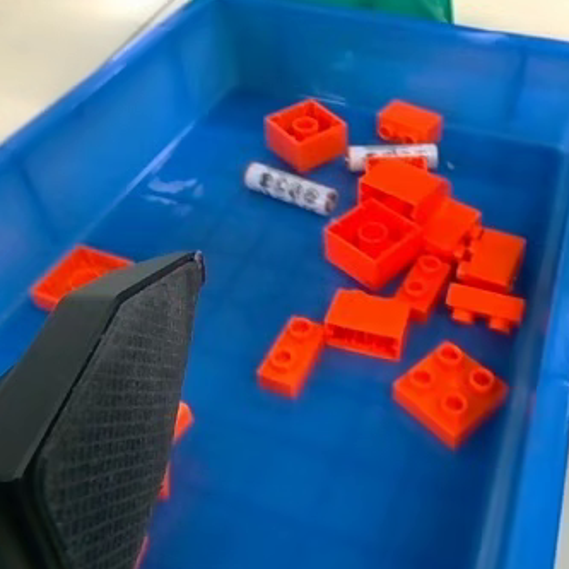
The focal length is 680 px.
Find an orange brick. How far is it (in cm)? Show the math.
Position in the image: (446, 392)
Edge pixels: (419, 362), (481, 424)
Apparent size = √((481 - 419)² + (424 - 362)²) = 88 px
Actual size ≈ 3.1 cm
Depth = focal length × actual size / apparent size = 680 × 3.1 / 88 = 24.0 cm
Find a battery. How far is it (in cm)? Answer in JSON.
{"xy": [267, 180], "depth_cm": 32.8}
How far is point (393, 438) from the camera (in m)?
0.232
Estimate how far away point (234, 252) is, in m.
0.305
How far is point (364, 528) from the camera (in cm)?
21.0
